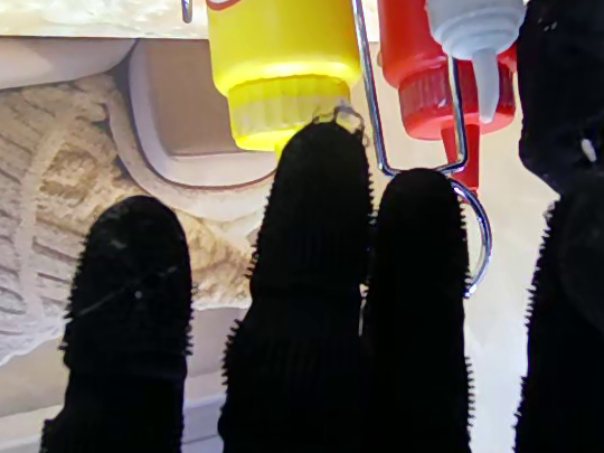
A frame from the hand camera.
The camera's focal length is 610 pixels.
1. Who's farther from the camera here, the yellow bottle at pixel (277, 25) or the spot at (35, 100)?
the spot at (35, 100)
2. depth from camera for the spot at (176, 95)
~452 mm
3. Can you tell how far the spot at (215, 6) is from the camera?
~188 mm
4. Give me the depth of the spot at (574, 153).
~149 mm
5. Give me the range from the camera to the spot at (350, 63).
~181 mm
6. Is the spot at (305, 77) farther from the camera than the spot at (326, 201)?
yes
7. what is distance between the yellow bottle at pixel (277, 25) and the spot at (350, 63)
~23 mm
